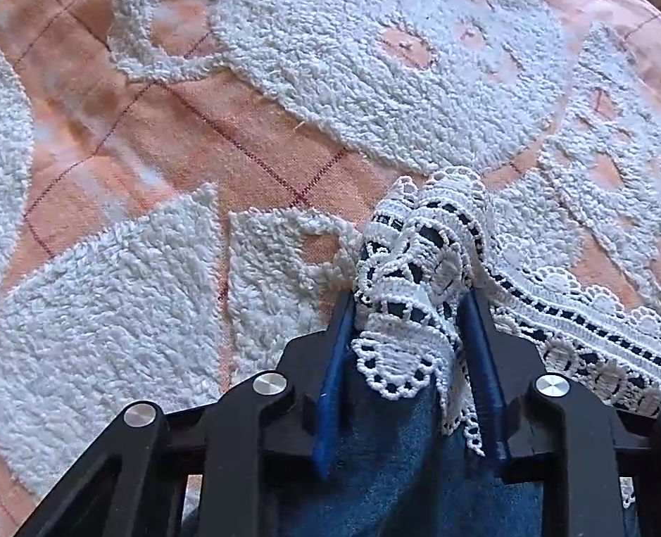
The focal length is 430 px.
Question: Straight-line distance, the bed located at (140, 116) to the pants located at (410, 510)?
Options: 0.252m | 0.098m | 0.157m | 0.061m
Answer: 0.157m

Question: Judging from the image, how far is the point at (512, 79) from the point at (305, 45)?
Options: 0.098m | 0.142m
Answer: 0.098m

Question: Which lies at the greater depth: the pants located at (410, 510) or the bed located at (140, 116)?
Options: the bed | the pants
Answer: the bed

Question: Is the point at (305, 45) nearer than 0.27m to the camera or not?
Options: Yes | No
Answer: Yes

